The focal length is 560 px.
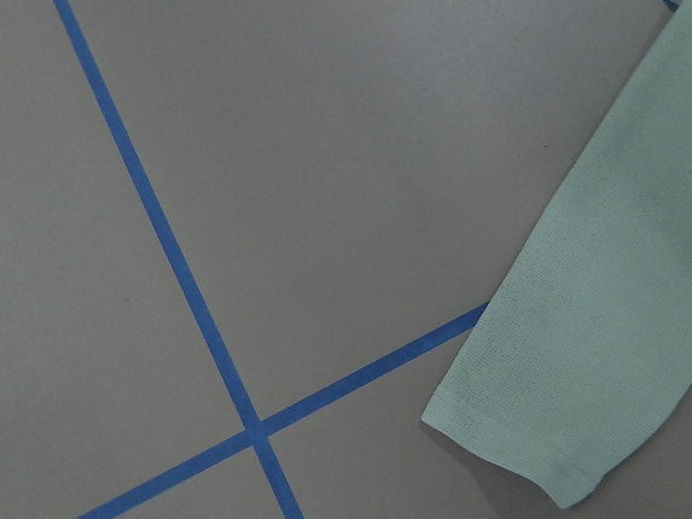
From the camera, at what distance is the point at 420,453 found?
1.108ft

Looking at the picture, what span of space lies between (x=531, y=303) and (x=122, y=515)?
280 mm

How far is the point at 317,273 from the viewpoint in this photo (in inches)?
14.36

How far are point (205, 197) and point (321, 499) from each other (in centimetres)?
20.6

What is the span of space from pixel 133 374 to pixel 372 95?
0.244 m

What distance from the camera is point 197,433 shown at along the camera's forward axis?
0.342 m

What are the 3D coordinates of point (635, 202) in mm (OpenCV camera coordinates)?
(192, -38, 372)

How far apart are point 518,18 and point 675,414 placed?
0.289 meters

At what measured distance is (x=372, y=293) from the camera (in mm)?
361

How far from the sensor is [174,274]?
1.200ft

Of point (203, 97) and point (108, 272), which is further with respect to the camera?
point (203, 97)

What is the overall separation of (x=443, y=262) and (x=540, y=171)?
92mm

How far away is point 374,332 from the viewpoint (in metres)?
0.355

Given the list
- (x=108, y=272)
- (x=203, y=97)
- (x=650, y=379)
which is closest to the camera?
(x=650, y=379)

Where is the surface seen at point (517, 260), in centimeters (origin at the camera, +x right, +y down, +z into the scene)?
(11.1, 0.0, 36.3)

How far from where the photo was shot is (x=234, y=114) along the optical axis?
1.289ft

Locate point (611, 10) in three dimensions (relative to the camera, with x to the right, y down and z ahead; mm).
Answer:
(194, -182, 409)

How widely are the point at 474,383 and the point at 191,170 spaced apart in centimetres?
23.2

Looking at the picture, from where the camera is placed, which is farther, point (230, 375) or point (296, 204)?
point (296, 204)

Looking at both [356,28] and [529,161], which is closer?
[529,161]

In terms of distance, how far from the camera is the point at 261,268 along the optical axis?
0.366 metres

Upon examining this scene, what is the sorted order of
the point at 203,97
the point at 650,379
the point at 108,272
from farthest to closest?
1. the point at 203,97
2. the point at 108,272
3. the point at 650,379

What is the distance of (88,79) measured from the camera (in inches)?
15.78
